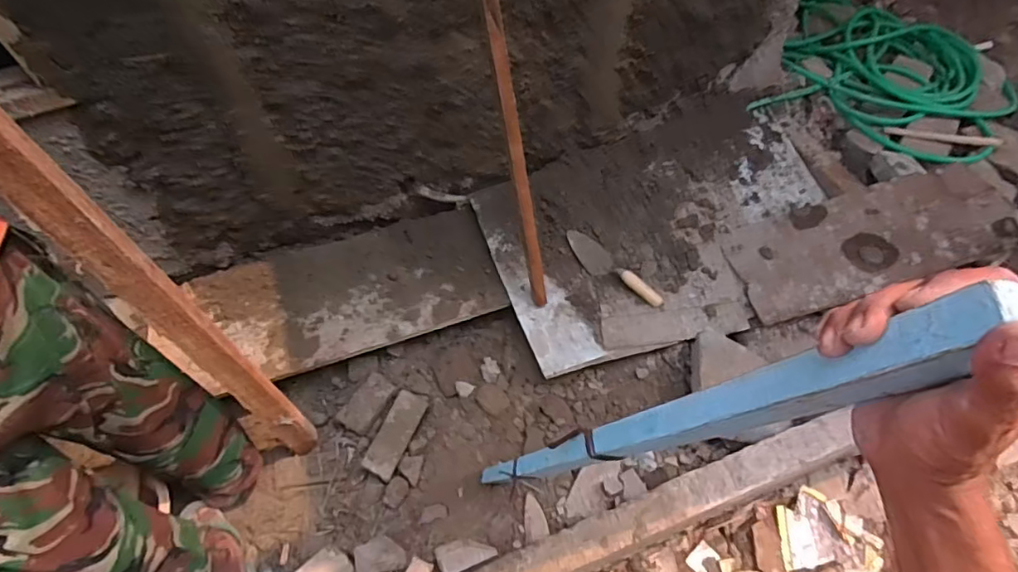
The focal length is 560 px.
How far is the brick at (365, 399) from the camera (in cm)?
140.4
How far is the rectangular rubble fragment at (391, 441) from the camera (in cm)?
135.7
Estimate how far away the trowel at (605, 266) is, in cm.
152.5
